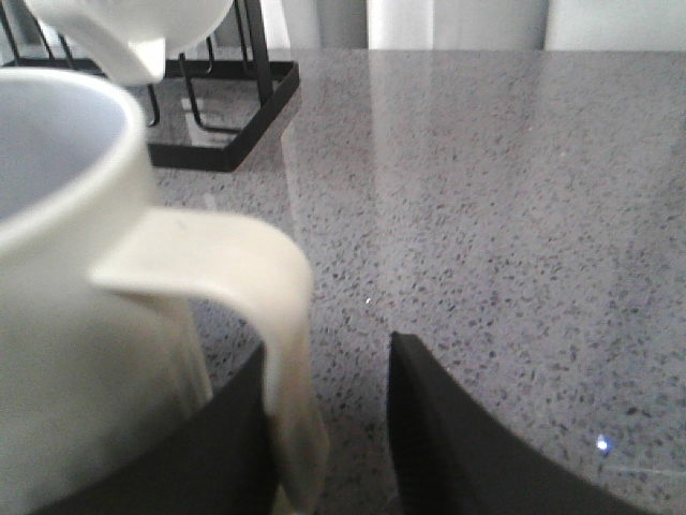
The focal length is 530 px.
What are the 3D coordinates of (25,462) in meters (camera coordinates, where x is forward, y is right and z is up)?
(0.079, -0.046, -0.032)

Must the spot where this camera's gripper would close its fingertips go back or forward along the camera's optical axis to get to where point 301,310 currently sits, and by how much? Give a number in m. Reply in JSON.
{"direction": "back", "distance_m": 0.037}

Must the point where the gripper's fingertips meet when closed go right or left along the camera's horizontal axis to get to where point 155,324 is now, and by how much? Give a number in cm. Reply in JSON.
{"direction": "left", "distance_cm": 3.2}

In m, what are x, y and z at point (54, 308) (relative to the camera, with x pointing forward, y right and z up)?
(0.070, -0.038, -0.008)

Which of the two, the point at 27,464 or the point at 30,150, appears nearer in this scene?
the point at 27,464

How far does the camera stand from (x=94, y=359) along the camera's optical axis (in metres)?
0.077

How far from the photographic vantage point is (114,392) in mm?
83

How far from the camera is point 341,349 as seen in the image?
6.84 inches

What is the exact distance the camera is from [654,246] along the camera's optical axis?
20.6 cm

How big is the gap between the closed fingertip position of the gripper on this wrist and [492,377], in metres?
0.063

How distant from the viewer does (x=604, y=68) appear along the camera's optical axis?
358 millimetres

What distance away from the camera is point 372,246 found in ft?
0.713

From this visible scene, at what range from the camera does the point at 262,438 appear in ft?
0.298

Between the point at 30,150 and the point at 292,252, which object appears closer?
the point at 292,252

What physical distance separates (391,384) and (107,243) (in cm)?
7.2

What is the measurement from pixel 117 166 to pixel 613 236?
19.6cm

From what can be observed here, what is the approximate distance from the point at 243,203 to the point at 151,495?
195mm

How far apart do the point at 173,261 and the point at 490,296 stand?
0.459 feet

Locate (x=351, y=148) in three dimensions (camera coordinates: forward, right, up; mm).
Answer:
(289, 6, 53)

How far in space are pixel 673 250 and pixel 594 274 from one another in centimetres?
3.6

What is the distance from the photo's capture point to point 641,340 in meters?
0.170

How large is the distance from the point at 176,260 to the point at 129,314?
12 millimetres

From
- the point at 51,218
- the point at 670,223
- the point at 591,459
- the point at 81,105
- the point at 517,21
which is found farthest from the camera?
the point at 517,21

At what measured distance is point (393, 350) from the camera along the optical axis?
0.114 m

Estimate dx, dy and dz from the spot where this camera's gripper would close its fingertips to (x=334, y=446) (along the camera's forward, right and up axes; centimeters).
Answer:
(3.0, -0.4, -2.4)

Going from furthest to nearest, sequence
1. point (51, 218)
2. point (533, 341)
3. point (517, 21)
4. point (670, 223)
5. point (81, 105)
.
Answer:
1. point (517, 21)
2. point (670, 223)
3. point (533, 341)
4. point (81, 105)
5. point (51, 218)

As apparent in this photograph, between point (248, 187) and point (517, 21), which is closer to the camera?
point (248, 187)
